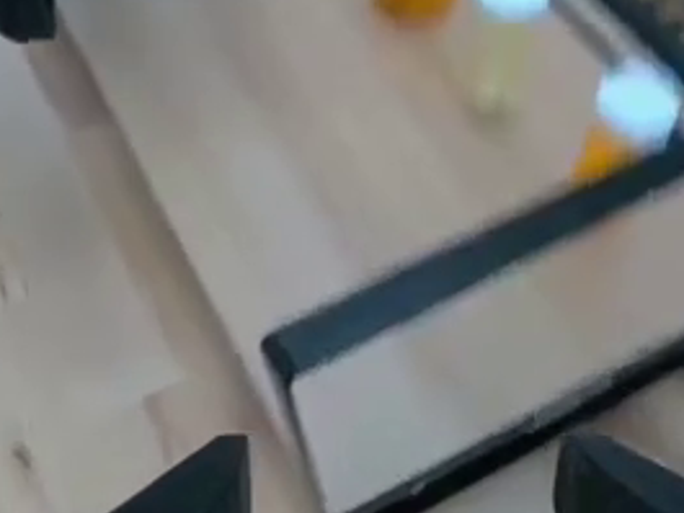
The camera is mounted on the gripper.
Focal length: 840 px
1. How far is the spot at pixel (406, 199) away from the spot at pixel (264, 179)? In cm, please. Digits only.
5.8
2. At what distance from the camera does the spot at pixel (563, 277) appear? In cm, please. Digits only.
31.0
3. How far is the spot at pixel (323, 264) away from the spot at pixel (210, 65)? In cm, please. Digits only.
11.5
